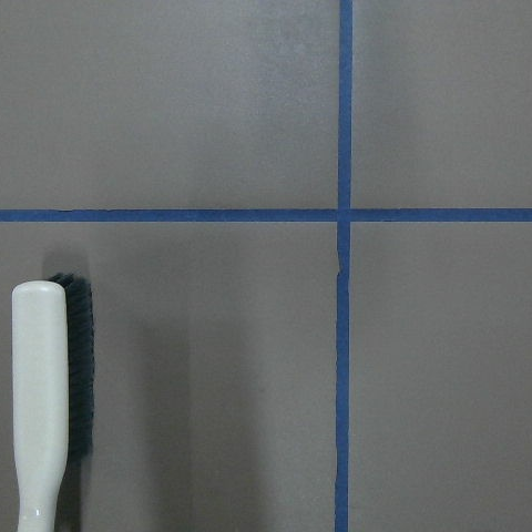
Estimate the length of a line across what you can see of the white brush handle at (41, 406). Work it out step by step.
Real size ≈ 3.8 cm
Edges: (13, 407), (67, 406)
Size in the image = sqrt((67 - 13)^2 + (407 - 406)^2) = 54 px
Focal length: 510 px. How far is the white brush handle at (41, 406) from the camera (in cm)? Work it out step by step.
Distance = focal length * real size / size in the image = 510 * 3.8 / 54 = 35.9 cm
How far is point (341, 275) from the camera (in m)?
0.40
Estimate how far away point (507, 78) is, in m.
0.39
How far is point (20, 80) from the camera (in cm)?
42.7
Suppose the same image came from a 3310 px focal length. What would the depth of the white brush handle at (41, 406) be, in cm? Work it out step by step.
Distance = focal length * real size / size in the image = 3310 * 3.8 / 54 = 232.9 cm
